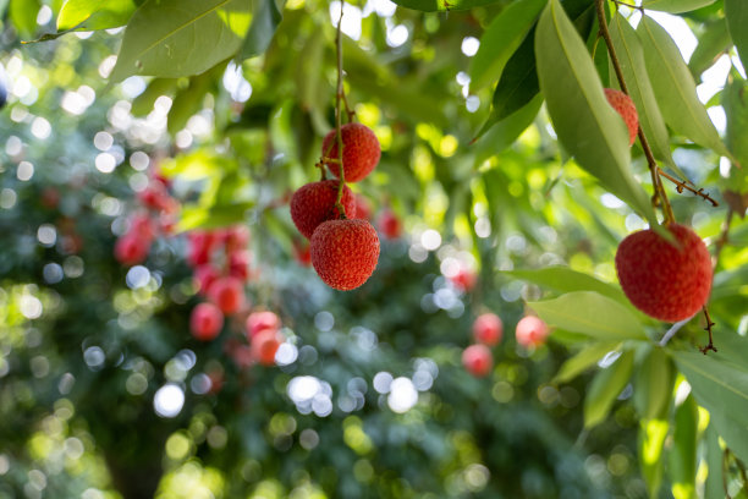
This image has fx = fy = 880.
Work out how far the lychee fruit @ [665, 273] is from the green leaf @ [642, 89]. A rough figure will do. Best guess: 7 centimeters.
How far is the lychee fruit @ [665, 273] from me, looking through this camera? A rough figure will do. Depth: 30 centimeters.
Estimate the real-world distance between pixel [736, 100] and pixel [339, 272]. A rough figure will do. About 21 centimeters apart.
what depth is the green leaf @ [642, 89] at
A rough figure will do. 33 centimeters, roughly.
